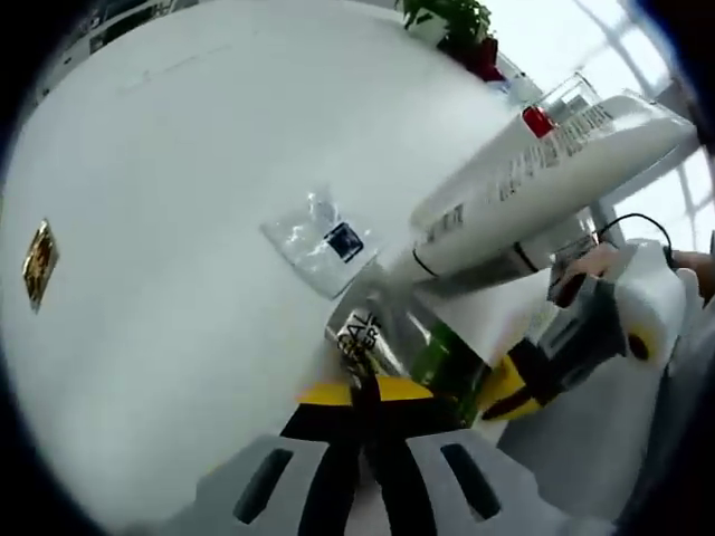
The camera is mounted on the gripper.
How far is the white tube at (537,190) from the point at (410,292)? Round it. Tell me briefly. 0.11 m
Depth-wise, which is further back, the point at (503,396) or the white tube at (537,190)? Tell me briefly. the point at (503,396)
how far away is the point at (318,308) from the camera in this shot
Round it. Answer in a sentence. That's 0.14 m.
